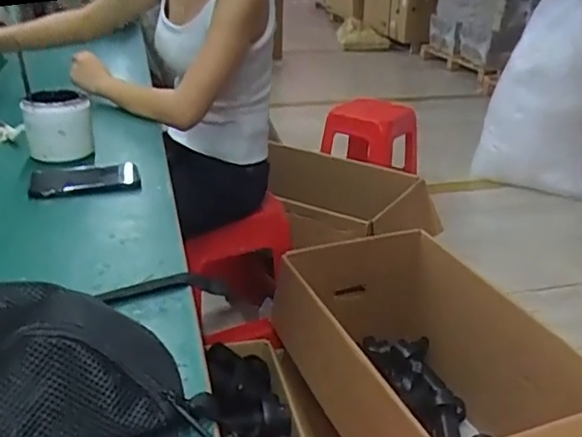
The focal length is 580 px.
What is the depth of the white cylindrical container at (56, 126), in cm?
88.1
